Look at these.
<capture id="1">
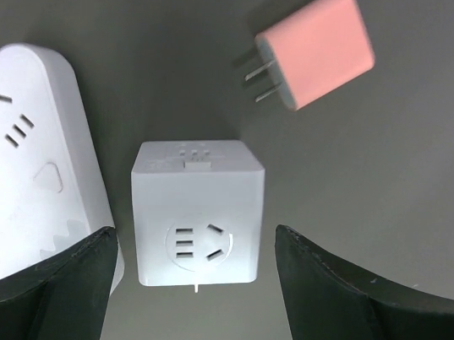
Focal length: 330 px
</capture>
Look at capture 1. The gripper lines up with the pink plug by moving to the right.
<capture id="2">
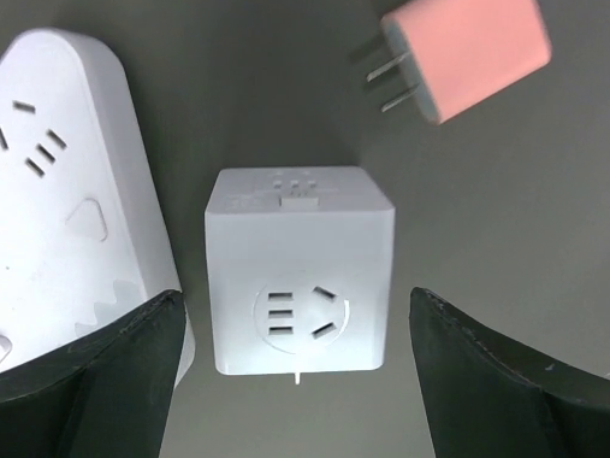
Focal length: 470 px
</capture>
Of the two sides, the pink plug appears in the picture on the right.
